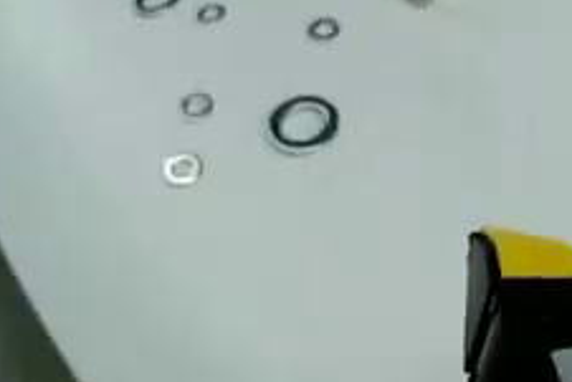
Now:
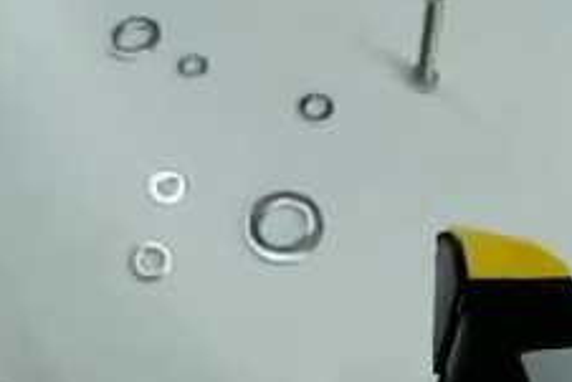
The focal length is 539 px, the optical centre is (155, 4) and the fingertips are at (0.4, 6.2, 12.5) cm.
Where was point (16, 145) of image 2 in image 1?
[54, 97]
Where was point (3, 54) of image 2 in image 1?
[39, 29]
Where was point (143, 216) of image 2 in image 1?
[173, 132]
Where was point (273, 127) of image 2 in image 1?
[287, 48]
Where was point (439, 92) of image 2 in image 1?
[433, 5]
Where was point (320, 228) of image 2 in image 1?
[336, 123]
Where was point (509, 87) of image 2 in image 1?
out of view
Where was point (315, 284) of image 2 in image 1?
[334, 176]
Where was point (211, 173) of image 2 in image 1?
[233, 90]
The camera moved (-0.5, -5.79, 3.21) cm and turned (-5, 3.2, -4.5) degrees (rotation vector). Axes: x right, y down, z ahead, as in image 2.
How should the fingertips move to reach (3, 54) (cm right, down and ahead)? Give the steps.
Match in image 1: (39, 29)
Lens distortion: small
With the camera's turn undone = (39, 29) rotated by (5, -3.2, 4.5) degrees = (7, -29)
Parallax in y = -29 - 54 = -83 px
Pixels from centre = -29 - 4 = -33 px
Depth = (focal length * move down - pixels from centre * move ahead) / parallax = (539 * (-5.79) - (-33) * 3.21) / (-83) = (-3120.81 - (-105.93)) / (-83) = -3014.88 / (-83) = 36.3 cm
Right of the camera ≈ -10.6 cm
Down from the camera ≈ 3.5 cm
Offset = (right, down, depth) - fingertips = (-10.6, 3.5, 36.3) - (0.4, 6.2, 12.5) = (-11.0, -2.7, 23.8) cm
If I closed now, would that point be between the fingertips? no
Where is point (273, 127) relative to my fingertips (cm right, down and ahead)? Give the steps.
Match in image 1: (287, 48)
Lens distortion: small
With the camera's turn undone = (287, 48) rotated by (5, -3.2, 4.5) degrees = (253, 10)
Parallax in y = 10 - 127 = -117 px
Pixels from centre = 10 - 4 = 6 px
Depth = (focal length * move down - pixels from centre * move ahead) / parallax = (539 * (-5.79) - 6 * 3.21) / (-117) = (-3120.81 - 19.26) / (-117) = -3140.07 / (-117) = 26.8 cm
Right of the camera ≈ 6.0 cm
Down from the camera ≈ 6.3 cm
Offset = (right, down, depth) - fingertips = (6.0, 6.3, 26.8) - (0.4, 6.2, 12.5) = (5.6, 0.1, 14.3) cm
If I closed now, would that point be between the fingertips? no
